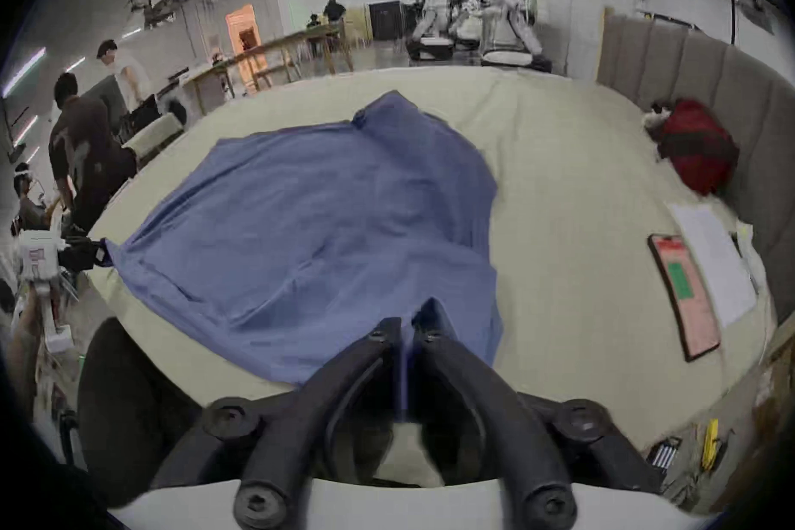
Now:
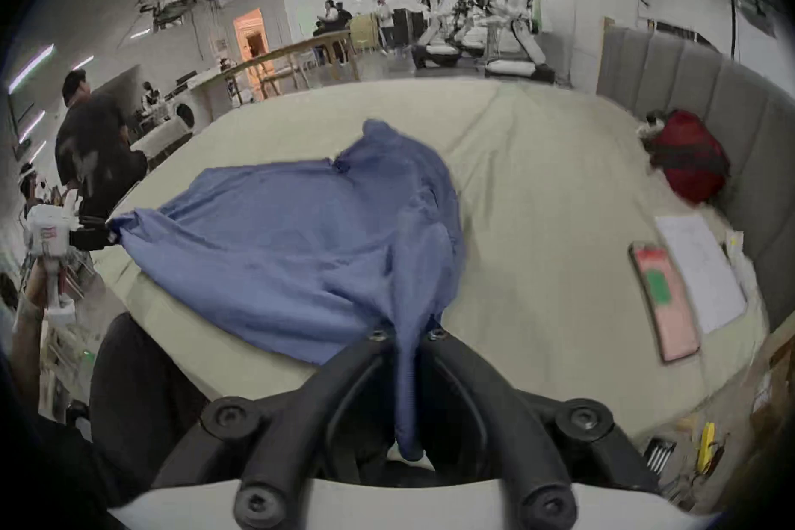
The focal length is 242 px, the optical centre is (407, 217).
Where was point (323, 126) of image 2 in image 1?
[315, 114]
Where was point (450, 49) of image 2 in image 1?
[445, 41]
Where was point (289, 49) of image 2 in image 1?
[283, 41]
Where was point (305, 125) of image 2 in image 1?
[297, 113]
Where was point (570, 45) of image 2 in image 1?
[566, 36]
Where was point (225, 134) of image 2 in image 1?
[215, 126]
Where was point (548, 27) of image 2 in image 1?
[543, 18]
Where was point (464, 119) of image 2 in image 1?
[465, 103]
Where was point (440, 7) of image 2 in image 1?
out of view
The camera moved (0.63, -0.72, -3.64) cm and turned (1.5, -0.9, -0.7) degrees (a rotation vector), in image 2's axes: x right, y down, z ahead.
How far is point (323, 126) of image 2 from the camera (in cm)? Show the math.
Same point in image 1: (315, 114)
Lens distortion: too large to triangulate
Depth by eye ≈ 61.5 cm
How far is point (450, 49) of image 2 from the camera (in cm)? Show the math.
Same point in image 1: (445, 41)
Lens distortion: too large to triangulate
Depth by eye ≈ 300.2 cm
